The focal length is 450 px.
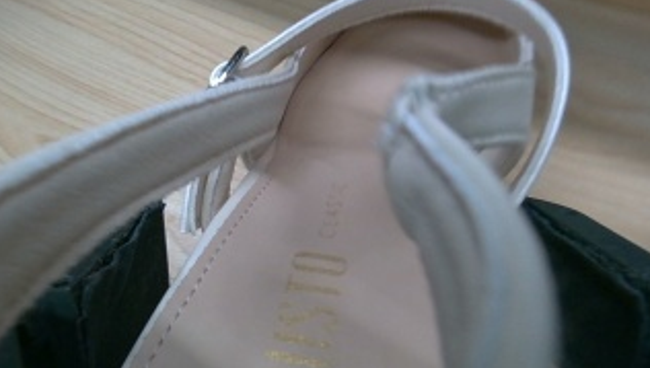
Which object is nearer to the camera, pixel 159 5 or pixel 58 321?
pixel 58 321

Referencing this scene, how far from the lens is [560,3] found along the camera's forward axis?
206mm

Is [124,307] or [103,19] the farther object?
[103,19]

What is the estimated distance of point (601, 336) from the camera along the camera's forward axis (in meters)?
0.072

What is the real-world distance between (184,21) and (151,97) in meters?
0.052

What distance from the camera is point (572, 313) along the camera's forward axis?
79 mm

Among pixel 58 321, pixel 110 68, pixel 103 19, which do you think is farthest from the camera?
pixel 103 19

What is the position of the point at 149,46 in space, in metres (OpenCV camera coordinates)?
(-0.082, -0.064, 0.203)

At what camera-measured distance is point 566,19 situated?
20.0 cm

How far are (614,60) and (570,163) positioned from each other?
59 millimetres

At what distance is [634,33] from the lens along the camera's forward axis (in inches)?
7.60

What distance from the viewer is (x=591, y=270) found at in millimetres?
74

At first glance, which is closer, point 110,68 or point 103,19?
point 110,68

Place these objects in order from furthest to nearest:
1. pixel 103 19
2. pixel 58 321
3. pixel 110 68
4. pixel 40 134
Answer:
pixel 103 19
pixel 110 68
pixel 40 134
pixel 58 321

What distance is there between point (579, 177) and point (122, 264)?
144 millimetres

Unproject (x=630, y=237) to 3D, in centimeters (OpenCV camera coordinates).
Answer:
(9.2, 1.6, 14.0)

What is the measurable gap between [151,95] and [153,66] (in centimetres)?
1.9

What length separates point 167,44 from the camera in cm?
20.3

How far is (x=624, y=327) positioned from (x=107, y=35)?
22.5 centimetres

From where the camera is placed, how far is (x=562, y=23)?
199mm

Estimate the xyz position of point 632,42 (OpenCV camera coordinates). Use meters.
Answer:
(0.124, -0.058, 0.190)

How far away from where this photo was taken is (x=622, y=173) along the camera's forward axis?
154 millimetres

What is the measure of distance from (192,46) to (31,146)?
0.080m
